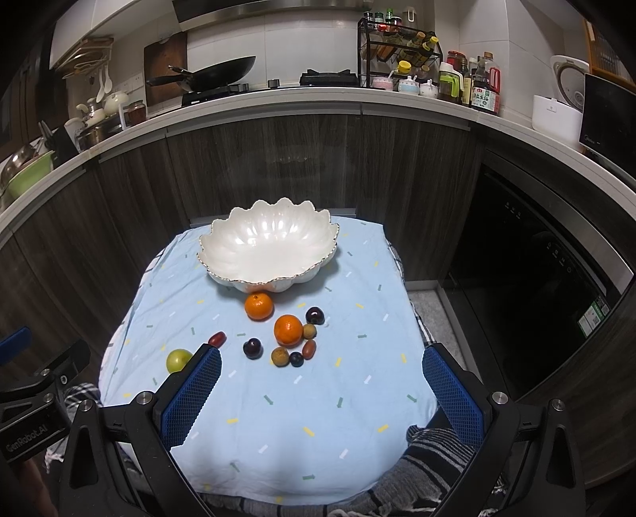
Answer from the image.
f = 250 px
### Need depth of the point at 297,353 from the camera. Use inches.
13.3

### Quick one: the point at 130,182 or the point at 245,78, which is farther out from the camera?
point at 245,78

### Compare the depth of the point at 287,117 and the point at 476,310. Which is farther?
point at 476,310

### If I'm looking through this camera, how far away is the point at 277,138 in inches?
24.2

